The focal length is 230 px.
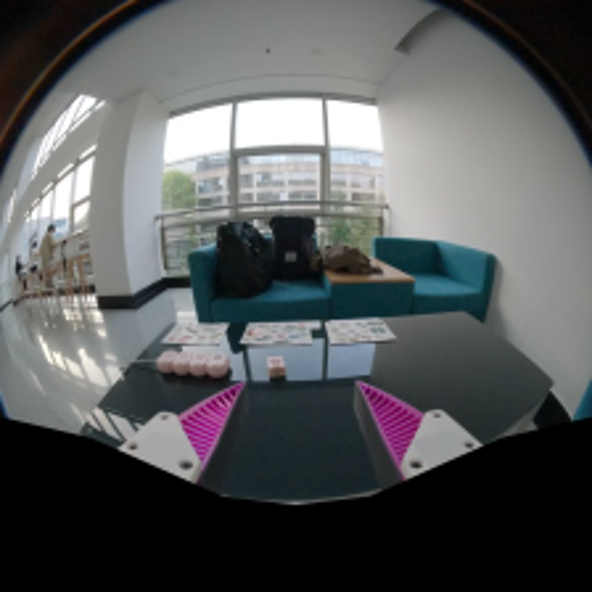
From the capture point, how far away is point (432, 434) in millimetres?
73

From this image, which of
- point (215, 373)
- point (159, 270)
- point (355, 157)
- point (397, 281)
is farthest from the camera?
point (159, 270)

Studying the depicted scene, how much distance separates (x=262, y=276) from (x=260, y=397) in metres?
0.845

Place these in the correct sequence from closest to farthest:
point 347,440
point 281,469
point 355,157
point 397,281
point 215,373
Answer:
point 281,469, point 347,440, point 215,373, point 397,281, point 355,157

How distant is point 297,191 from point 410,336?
2.781 metres

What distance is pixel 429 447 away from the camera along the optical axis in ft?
0.213

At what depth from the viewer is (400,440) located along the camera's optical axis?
0.081 meters

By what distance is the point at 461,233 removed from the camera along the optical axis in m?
1.417

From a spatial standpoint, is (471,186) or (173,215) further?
(173,215)

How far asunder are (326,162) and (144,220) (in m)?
2.568

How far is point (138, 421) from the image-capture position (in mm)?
326

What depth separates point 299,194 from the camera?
2.957 metres

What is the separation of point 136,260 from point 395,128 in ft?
11.870

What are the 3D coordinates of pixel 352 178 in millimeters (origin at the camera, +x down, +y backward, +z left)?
(-1611, -2834, -773)

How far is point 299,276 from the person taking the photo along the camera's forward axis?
1.488m

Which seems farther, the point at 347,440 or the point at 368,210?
the point at 368,210

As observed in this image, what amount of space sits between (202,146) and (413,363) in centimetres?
359.8

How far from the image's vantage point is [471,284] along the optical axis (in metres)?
1.236

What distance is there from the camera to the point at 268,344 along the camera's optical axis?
648 millimetres

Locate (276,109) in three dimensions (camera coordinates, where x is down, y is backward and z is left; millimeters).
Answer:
(-2705, -2532, 299)

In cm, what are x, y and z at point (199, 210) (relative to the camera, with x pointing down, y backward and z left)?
(-119.6, -288.9, 136.3)

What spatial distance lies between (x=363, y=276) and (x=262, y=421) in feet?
3.108
